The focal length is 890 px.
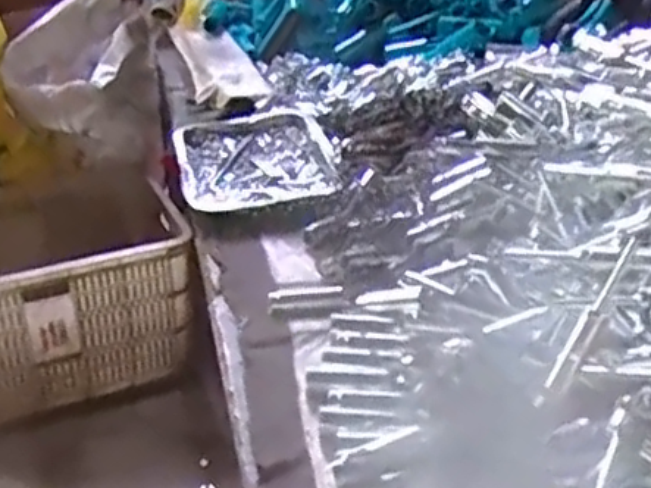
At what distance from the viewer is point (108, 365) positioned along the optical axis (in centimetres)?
161.0

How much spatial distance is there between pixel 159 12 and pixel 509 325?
3.608ft

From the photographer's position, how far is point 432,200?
0.924 metres

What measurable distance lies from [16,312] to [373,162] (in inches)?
29.17

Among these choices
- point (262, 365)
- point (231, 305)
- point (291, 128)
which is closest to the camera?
point (262, 365)

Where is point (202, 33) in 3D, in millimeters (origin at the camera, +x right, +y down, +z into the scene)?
(-215, -366, 1531)

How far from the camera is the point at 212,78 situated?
4.352 ft

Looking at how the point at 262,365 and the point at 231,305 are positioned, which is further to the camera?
the point at 231,305

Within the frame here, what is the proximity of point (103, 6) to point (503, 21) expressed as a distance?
1.012 metres

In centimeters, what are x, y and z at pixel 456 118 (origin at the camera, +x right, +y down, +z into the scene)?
(15.7, -15.2, 106.9)

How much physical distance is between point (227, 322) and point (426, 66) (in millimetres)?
580

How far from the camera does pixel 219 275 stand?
2.957 feet

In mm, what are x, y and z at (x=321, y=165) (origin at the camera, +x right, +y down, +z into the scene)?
(-6, -97, 1091)

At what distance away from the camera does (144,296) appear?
1570 mm

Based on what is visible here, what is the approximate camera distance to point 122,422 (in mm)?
1665

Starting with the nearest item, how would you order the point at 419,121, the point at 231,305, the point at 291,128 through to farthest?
1. the point at 231,305
2. the point at 419,121
3. the point at 291,128

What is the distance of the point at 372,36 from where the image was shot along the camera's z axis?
1423mm

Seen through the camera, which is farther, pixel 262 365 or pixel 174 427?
pixel 174 427

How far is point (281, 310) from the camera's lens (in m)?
0.830

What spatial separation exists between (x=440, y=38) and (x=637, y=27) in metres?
0.297

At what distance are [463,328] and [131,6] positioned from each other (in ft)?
4.613

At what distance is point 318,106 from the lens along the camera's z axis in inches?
49.70

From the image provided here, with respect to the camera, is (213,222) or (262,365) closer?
(262,365)
